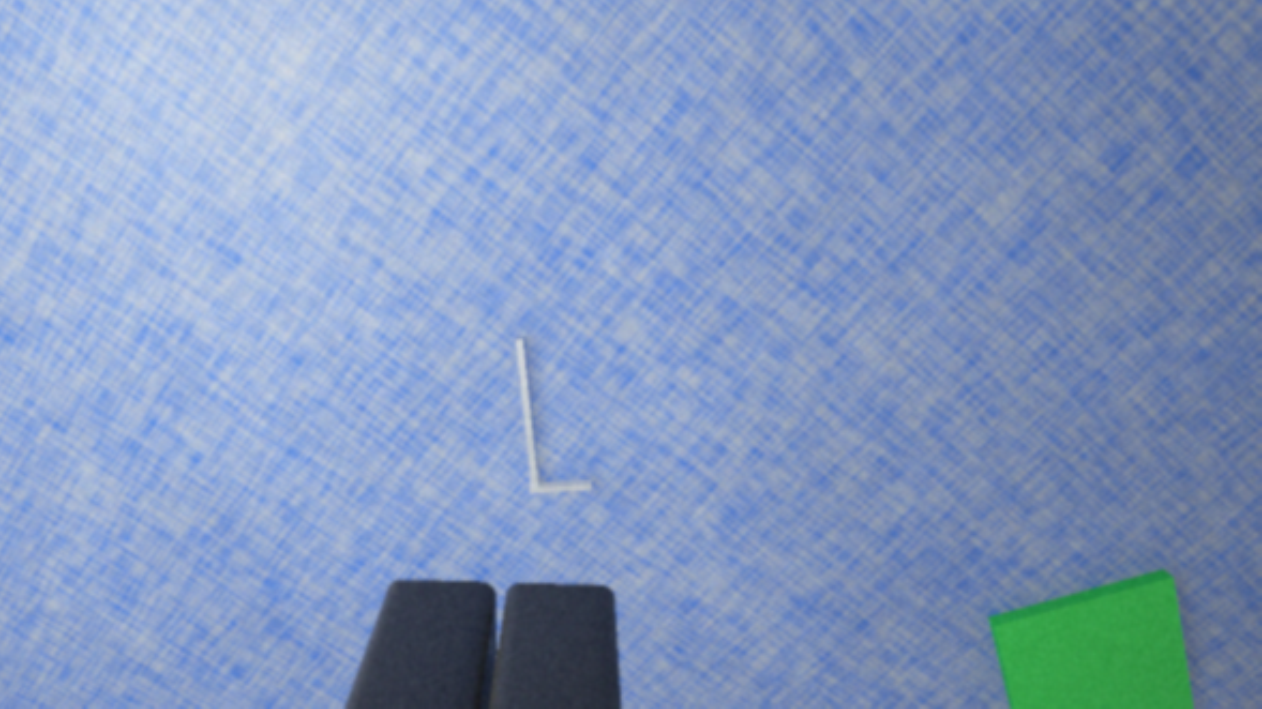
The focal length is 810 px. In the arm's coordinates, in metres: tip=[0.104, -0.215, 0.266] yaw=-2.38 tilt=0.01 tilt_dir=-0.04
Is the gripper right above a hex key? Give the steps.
Hex key: at (532, 429)
Where the gripper would land: (559, 254)
Error right in the picture: about -0.008 m
Error up in the picture: about -0.057 m
Picture right, in the arm's axes = (cos(yaw), sin(yaw)) = (cos(-2.38), sin(-2.38)) = (-0.724, -0.690)
Picture up, in the arm's axes = (-sin(yaw), cos(yaw)) = (0.690, -0.724)
Move = error right * picture right + error up * picture up = -0.008 * (-0.724, -0.690) + (-0.057) * (0.690, -0.724) = (-0.034, 0.047) m
Goal = tip + move = (0.104, -0.215) + (-0.034, 0.047) = (0.070, -0.168) m
Distance to move = sqrt((-0.034)^2 + 0.047^2) = 0.058 m
Lined up (within 0.02 m)? 0.058 >= 0.02, so no
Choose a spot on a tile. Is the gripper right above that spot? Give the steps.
Tile: at (1098, 650)
Where the gripper would land: (559, 254)
Error right in the picture: about 0.191 m
Error up in the picture: about -0.137 m
Picture right, in the arm's axes = (cos(yaw), sin(yaw)) = (cos(-2.38), sin(-2.38)) = (-0.724, -0.690)
Picture up, in the arm's axes = (-sin(yaw), cos(yaw)) = (0.690, -0.724)
Move = error right * picture right + error up * picture up = 0.191 * (-0.724, -0.690) + (-0.137) * (0.690, -0.724) = (-0.233, -0.033) m
Goal = tip + move = (0.104, -0.215) + (-0.233, -0.033) = (-0.129, -0.248) m
Distance to move = sqrt((-0.233)^2 + (-0.033)^2) = 0.235 m
Lined up (within 0.02 m)? 0.235 >= 0.02, so no
